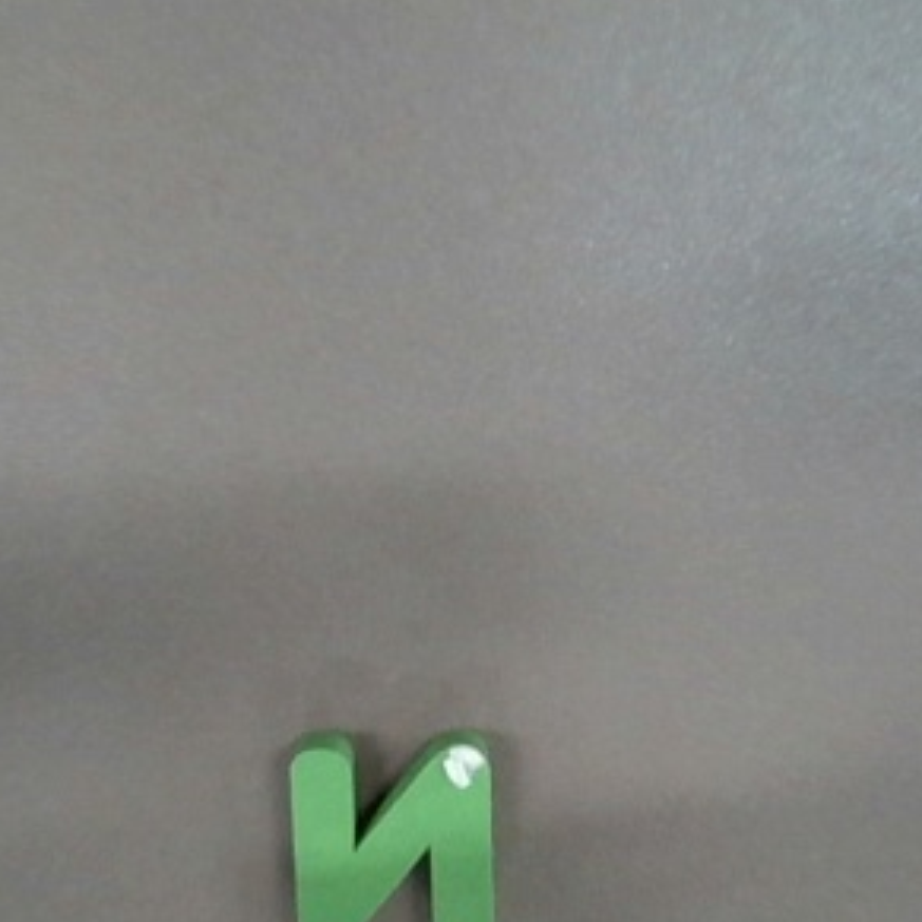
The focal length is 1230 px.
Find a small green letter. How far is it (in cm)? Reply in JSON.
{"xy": [432, 819], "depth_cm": 18.2}
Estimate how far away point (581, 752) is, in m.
0.186
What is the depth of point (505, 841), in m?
0.189
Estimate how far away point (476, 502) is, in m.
0.180
